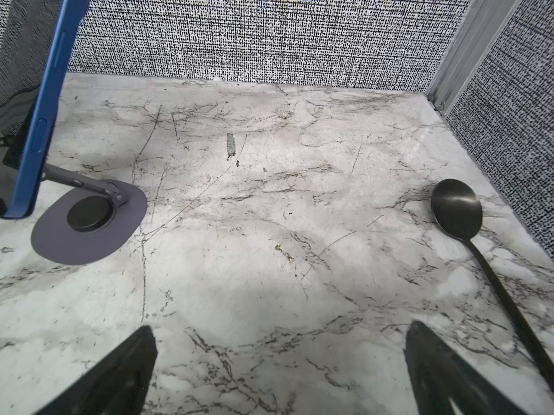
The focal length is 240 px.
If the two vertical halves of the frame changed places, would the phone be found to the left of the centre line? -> no
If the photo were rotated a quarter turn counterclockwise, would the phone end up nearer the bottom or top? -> bottom
